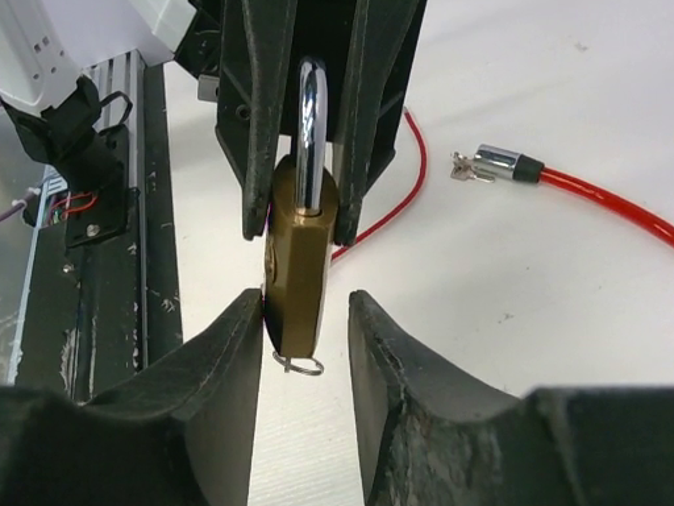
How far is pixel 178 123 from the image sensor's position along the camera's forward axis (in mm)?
653

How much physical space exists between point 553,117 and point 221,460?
21.10 inches

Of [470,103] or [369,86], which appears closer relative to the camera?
[369,86]

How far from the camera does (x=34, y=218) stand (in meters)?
0.594

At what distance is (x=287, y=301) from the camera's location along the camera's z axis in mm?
129

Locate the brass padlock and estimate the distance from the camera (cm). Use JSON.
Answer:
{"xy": [302, 266], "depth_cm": 12.6}

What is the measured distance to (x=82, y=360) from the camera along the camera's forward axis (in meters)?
0.459

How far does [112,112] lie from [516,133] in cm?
51.9

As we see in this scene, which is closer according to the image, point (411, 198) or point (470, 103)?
point (411, 198)

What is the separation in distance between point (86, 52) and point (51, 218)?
1.129ft

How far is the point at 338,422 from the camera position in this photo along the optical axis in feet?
1.264

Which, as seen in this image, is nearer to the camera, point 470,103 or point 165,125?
point 470,103

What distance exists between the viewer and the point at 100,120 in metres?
0.684

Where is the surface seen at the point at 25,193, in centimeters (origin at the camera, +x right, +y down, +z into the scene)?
(-39.4, -7.6, 62.6)

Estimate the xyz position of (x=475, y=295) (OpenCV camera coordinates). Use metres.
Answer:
(0.112, 0.034, 0.426)

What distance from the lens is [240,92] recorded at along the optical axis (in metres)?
0.175

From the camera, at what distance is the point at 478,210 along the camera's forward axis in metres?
0.478

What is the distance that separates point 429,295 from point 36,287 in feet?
1.316
